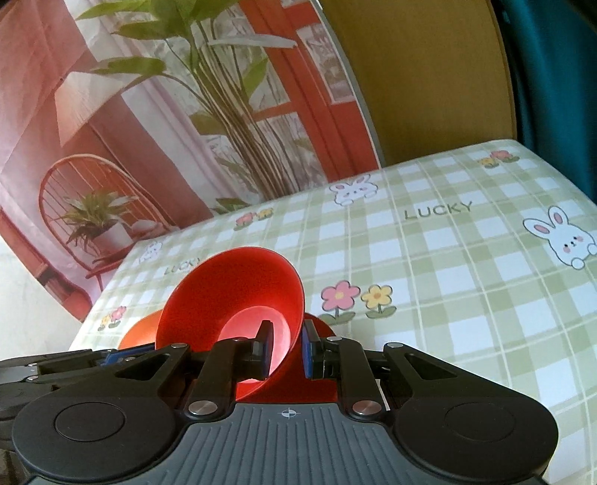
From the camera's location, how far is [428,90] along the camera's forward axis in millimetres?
372

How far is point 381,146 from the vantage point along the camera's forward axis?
0.46m

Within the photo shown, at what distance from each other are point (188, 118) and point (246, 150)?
0.13 m

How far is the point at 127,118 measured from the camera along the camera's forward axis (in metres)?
0.44

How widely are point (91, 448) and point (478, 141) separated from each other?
1.986 feet

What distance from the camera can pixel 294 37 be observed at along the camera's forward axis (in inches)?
13.44

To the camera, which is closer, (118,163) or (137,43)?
(137,43)

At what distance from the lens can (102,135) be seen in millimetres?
463

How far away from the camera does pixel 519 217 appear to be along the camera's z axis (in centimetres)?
23.7

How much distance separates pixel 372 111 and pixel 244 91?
8.79 inches

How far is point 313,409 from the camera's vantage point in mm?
58

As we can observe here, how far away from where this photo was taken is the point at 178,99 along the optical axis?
16.83 inches

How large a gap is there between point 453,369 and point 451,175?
0.38 m

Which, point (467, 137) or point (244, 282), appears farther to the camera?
point (467, 137)

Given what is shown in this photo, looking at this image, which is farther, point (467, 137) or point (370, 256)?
point (467, 137)

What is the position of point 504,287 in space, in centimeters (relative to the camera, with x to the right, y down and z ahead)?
(19.8, 2.4, 19.7)

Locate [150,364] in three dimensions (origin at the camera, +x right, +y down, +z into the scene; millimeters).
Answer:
(-43, 33, 78)

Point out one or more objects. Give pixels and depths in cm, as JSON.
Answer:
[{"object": "red bowl", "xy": [230, 294], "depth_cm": 20.3}]
